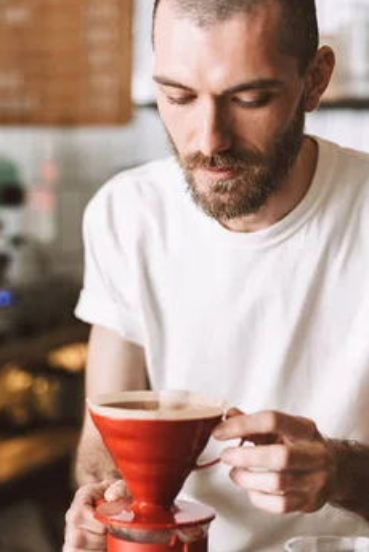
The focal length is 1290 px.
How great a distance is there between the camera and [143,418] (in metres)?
1.36

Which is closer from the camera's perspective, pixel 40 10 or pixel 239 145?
pixel 239 145

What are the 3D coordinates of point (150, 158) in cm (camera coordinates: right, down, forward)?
(-12, -40, 438)

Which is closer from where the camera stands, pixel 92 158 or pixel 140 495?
pixel 140 495

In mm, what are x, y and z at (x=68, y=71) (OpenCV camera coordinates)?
(-399, -702, 4461)

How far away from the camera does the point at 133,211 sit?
201 cm

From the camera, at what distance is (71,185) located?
14.8ft

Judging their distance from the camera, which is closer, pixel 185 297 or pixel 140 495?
pixel 140 495

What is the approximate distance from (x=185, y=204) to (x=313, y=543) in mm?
748

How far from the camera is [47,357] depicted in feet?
13.7

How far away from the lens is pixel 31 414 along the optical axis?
4159mm

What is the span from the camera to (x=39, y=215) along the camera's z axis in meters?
4.56

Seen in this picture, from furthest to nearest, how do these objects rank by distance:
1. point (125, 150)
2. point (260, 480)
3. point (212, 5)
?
point (125, 150)
point (212, 5)
point (260, 480)

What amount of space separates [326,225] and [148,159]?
2.54 metres

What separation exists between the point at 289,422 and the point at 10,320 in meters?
2.69

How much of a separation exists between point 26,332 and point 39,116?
89 centimetres

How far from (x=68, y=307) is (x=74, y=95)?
76 centimetres

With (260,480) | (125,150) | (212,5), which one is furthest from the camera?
(125,150)

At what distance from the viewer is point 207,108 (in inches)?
65.3

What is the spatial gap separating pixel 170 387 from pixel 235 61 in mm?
545

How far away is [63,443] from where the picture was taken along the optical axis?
398 centimetres

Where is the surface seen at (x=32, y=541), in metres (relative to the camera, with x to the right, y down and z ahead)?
(-0.45, 0.78, 3.77)

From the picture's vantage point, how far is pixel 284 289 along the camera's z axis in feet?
6.24
